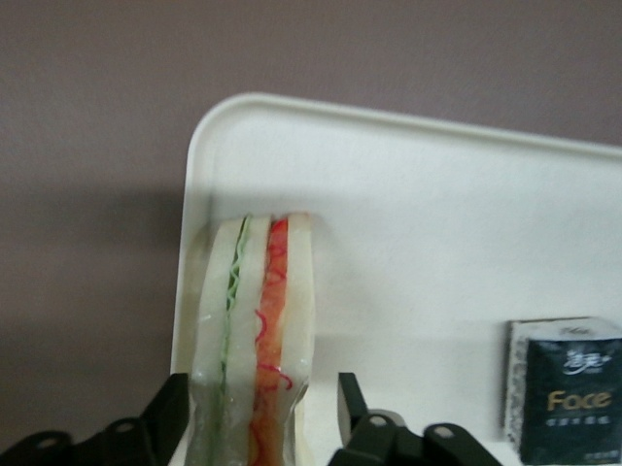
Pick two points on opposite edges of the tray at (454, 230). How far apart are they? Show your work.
True size: about 16.4 cm
Opposite edges: (378, 407), (422, 119)
Size in the image = sqrt((422 - 378)^2 + (407 - 119)^2) = 291 px
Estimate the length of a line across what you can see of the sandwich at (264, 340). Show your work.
True size: about 4.8 cm
Opposite edges: (197, 336), (312, 343)
Size in the image = sqrt((312 - 197)^2 + (343 - 336)^2) = 115 px
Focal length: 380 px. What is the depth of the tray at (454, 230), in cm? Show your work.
Depth = focal length * true size / size in the image = 380 * 16.4 / 291 = 21.4 cm
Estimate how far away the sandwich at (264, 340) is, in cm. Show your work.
Depth = focal length * true size / size in the image = 380 * 4.8 / 115 = 15.9 cm
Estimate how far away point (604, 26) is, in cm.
18.8
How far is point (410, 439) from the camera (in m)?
0.111
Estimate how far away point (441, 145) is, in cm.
19.9
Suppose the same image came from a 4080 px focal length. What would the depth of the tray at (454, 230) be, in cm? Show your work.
Depth = focal length * true size / size in the image = 4080 * 16.4 / 291 = 229.9 cm
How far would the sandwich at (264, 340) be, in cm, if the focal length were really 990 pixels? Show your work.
Depth = focal length * true size / size in the image = 990 * 4.8 / 115 = 41.3 cm
